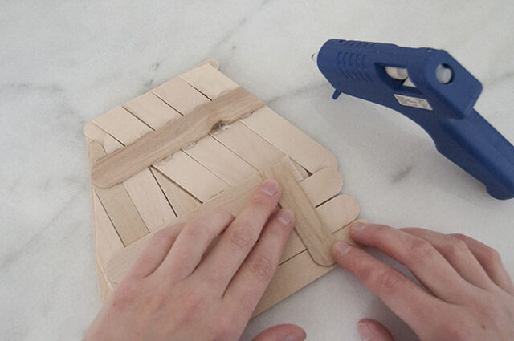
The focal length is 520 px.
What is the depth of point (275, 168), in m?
0.292
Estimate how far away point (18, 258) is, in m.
0.304
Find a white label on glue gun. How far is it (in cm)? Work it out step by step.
Pixel: (413, 102)
Opposite edges: (394, 97), (431, 107)
Size in pixels = √((431 − 394)² + (107 − 97)²) = 38 px
Physical size ≈ 1.9 cm
Distance from the camera = focal length × physical size / size in pixels = 520 × 1.9 / 38 = 26.0 cm
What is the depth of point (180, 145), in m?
0.311
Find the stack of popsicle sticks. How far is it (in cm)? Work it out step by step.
Pixel: (207, 175)
Opposite edges: (89, 153), (356, 204)
Size in pixels = √((356 − 89)² + (204 − 153)²) = 272 px
Physical size ≈ 15.8 cm
Distance from the camera = focal length × physical size / size in pixels = 520 × 15.8 / 272 = 30.2 cm
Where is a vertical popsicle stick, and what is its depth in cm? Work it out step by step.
Pixel: (265, 122)
Opposite edges: (189, 71), (336, 167)
Size in pixels = √((336 − 189)² + (167 − 71)²) = 176 px
Physical size ≈ 10.5 cm
Distance from the camera = focal length × physical size / size in pixels = 520 × 10.5 / 176 = 31.0 cm
